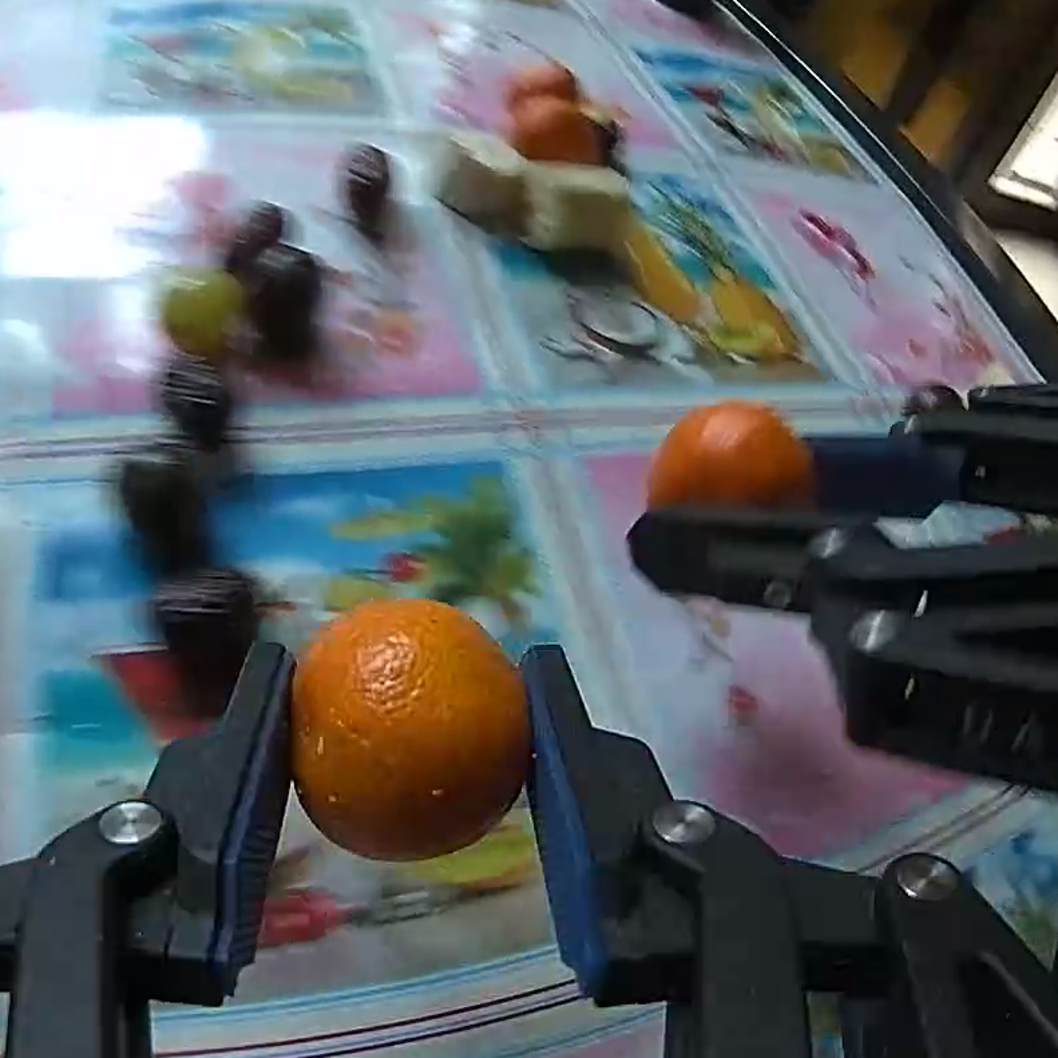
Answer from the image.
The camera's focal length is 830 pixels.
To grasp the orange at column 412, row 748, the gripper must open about 3 centimetres.
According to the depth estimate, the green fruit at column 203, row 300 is 22 centimetres from the camera.
